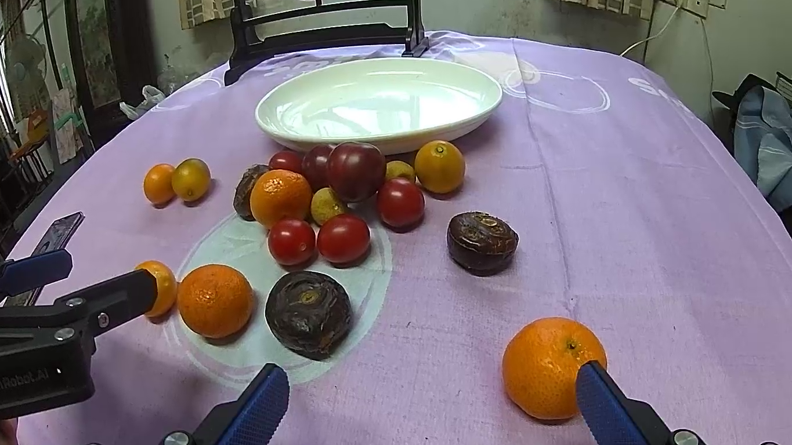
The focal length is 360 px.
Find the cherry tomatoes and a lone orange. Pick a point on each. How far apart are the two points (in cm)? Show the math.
Cherry tomatoes: at (344, 239), depth ≈ 20.1 cm
Lone orange: at (552, 367), depth ≈ 13.0 cm
Gap across the image ≈ 11.1 cm
Depth gap = 20.1 - 13.0 = 7.1 cm
Total distance = √(gap across the image² + depth gap²) = √(11.1² + 7.1²) = 13.2 cm
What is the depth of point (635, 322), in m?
0.177
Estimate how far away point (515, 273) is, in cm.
20.7
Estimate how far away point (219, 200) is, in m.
0.265
